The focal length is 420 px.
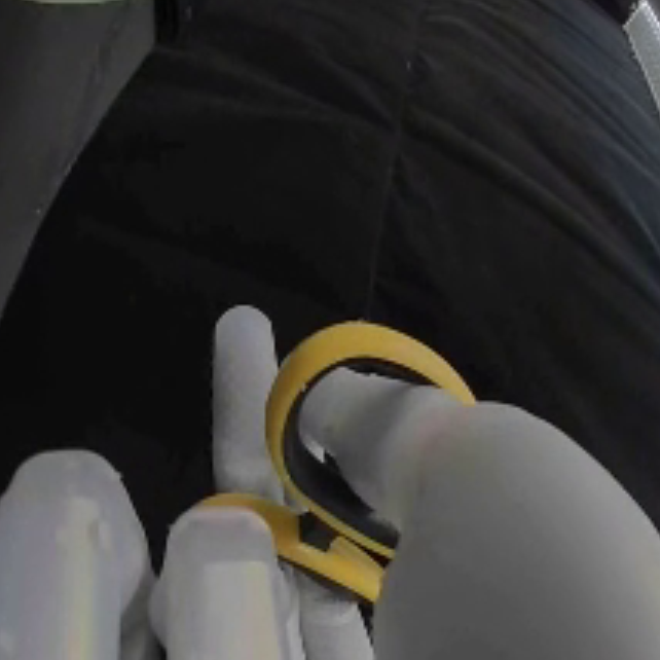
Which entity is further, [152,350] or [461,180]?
[461,180]

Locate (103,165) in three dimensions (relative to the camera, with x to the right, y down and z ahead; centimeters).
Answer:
(-37.0, -23.5, 64.6)

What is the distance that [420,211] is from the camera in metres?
0.811

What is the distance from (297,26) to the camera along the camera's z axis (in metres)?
0.952

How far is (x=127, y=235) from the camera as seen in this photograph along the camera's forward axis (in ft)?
1.983

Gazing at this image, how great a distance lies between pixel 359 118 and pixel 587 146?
0.836 meters

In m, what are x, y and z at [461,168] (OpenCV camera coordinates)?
(0.282, -0.304, 0.911)

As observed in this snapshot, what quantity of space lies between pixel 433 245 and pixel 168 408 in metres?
0.523

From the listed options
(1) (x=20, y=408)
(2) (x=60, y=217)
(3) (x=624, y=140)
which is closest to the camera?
(1) (x=20, y=408)

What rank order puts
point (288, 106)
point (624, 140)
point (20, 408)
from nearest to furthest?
point (20, 408) < point (288, 106) < point (624, 140)

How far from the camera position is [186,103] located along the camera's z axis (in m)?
0.746

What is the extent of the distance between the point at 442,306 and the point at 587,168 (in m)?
0.807

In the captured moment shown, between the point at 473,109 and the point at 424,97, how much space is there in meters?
0.151

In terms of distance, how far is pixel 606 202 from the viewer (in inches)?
43.20

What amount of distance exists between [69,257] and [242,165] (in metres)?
0.301

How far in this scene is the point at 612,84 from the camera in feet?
5.118

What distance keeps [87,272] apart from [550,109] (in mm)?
1309

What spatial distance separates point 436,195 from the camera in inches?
33.25

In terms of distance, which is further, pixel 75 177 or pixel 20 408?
pixel 75 177

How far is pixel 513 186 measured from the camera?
0.953 metres

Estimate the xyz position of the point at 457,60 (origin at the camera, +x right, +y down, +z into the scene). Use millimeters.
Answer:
(338, -643, 1124)

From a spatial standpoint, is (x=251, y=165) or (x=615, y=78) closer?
(x=251, y=165)

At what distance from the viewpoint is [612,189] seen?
114.7 cm
